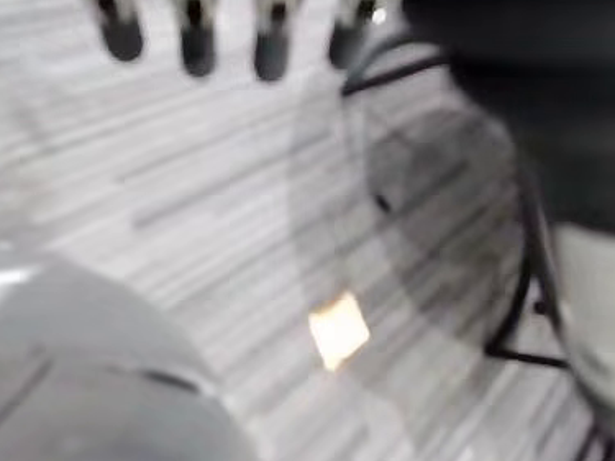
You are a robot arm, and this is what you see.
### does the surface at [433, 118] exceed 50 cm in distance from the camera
yes

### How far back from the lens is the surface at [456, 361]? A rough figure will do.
107 cm

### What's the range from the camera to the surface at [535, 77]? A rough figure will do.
9 cm

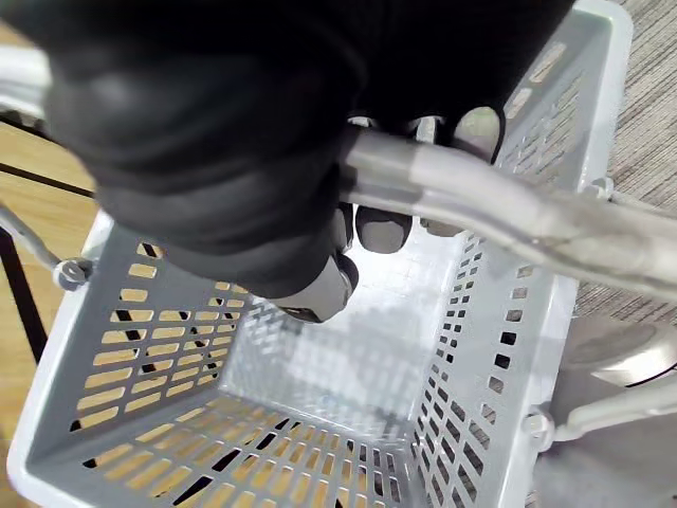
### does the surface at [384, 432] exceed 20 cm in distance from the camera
yes

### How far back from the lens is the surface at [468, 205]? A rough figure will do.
7 cm

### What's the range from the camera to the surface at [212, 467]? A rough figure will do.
23 cm

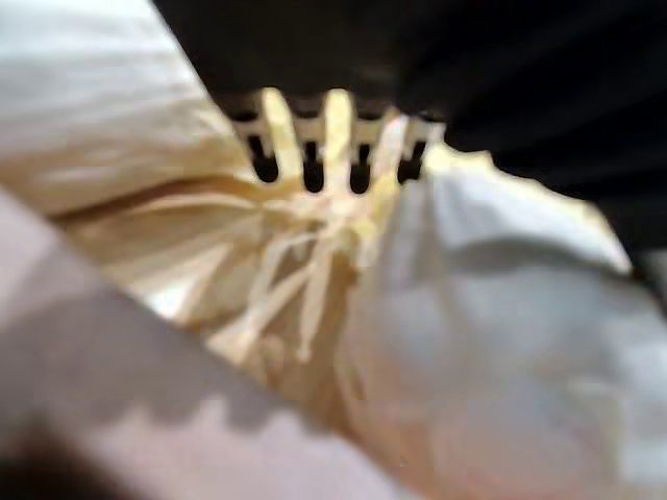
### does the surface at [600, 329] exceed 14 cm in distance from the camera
no

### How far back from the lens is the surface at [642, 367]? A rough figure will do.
8 cm

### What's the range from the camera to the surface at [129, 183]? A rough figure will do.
17 cm

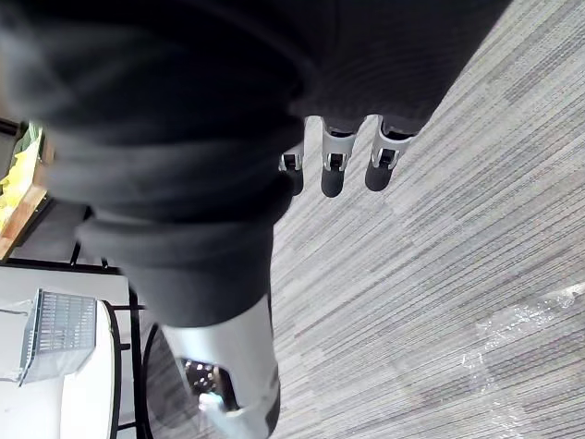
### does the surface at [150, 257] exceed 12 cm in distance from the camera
no

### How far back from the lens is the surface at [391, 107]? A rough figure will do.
8 cm

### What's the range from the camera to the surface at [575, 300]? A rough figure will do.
43 cm

